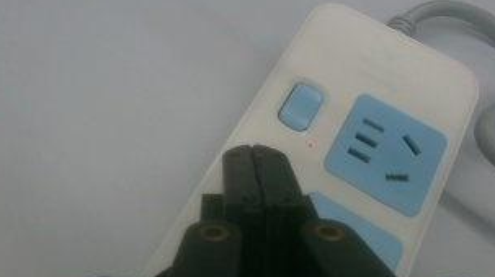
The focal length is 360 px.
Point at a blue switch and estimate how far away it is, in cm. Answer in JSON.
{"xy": [301, 106], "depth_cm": 12.6}
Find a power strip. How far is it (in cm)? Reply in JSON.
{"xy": [363, 105], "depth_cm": 12.7}
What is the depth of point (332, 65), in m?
0.132
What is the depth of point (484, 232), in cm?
14.4
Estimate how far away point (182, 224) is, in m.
0.092
